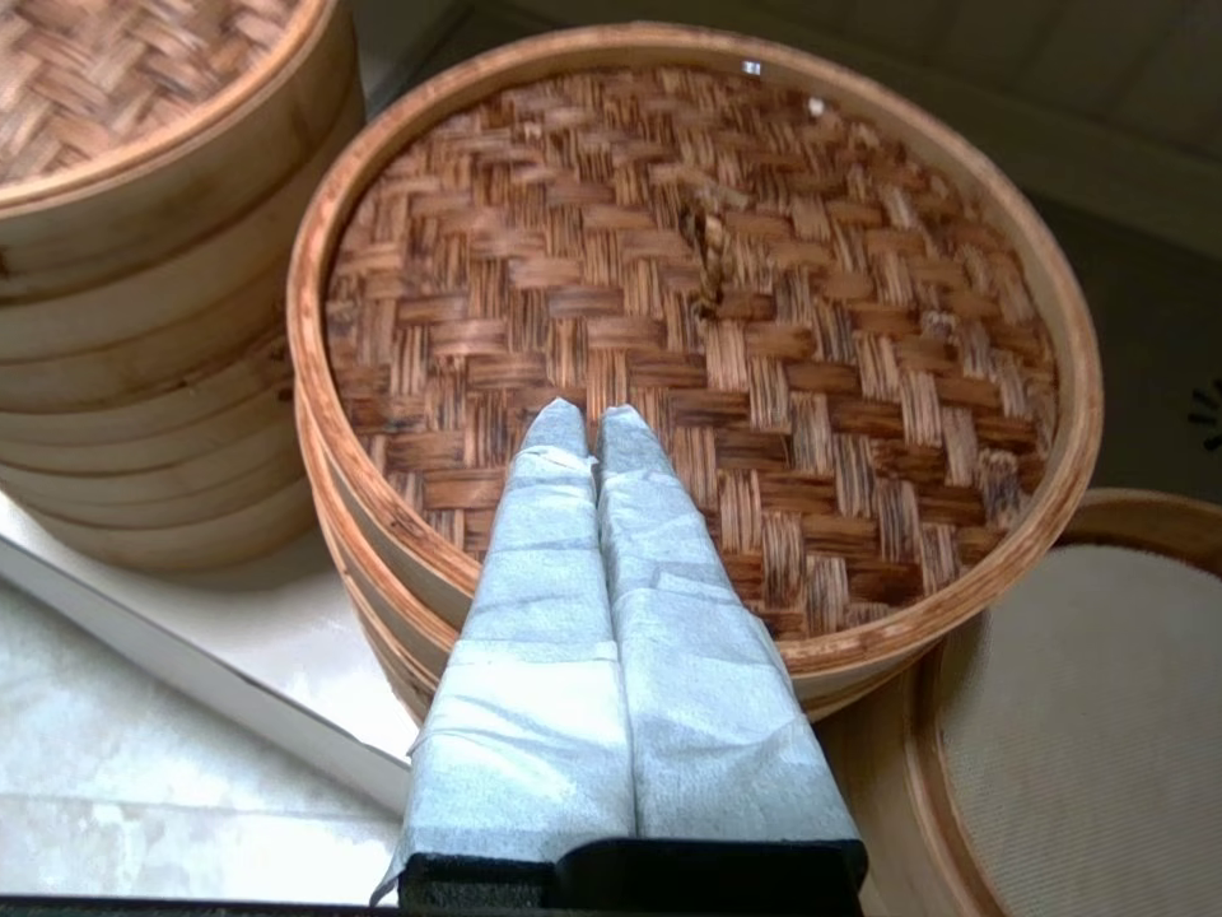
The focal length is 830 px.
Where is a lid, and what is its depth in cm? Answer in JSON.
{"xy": [719, 320], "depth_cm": 27.4}
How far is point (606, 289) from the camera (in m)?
0.28
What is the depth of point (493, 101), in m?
0.33
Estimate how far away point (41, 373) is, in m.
0.33
